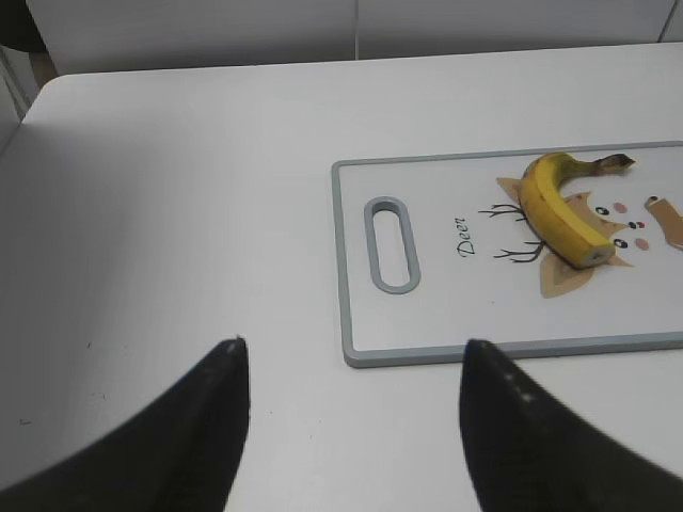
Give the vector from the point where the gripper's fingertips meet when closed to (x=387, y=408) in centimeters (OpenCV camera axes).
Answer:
(2.8, 8.4, 24.5)

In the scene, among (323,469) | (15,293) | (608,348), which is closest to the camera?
(323,469)

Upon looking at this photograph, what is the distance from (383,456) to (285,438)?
6.6cm

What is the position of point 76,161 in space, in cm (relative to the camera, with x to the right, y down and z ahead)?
(-28.3, -8.3, 55.7)

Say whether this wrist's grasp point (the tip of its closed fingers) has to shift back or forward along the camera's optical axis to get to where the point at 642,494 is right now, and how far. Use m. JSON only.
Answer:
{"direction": "back", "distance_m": 0.056}

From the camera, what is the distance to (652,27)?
0.68 meters

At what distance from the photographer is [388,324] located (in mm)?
404

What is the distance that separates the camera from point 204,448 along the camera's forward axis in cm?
8.9

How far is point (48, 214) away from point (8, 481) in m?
0.25

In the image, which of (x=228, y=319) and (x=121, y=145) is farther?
(x=121, y=145)

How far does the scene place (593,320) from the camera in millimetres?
403

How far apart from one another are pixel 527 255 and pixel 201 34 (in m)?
0.49

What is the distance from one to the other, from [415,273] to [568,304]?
120mm

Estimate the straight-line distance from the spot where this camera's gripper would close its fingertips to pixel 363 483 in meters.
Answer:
0.24

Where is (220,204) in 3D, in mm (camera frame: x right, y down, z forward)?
(-120, -35, 506)

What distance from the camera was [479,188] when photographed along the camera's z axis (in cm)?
50.3

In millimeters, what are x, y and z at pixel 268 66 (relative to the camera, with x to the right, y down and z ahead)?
(-97, -222, 673)

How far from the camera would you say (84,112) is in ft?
2.02

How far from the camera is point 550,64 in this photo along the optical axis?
0.65m

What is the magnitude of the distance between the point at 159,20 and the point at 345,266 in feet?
1.42

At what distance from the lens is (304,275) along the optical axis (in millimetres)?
444

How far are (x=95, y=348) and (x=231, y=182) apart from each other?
0.661ft

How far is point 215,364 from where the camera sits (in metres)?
0.10

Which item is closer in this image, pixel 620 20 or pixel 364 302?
pixel 364 302

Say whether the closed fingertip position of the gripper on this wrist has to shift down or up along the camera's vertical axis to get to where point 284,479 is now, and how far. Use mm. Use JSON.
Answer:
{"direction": "down", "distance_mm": 120}

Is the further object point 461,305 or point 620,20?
point 620,20

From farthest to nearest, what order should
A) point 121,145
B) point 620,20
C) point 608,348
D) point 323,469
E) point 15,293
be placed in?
point 620,20, point 121,145, point 15,293, point 608,348, point 323,469
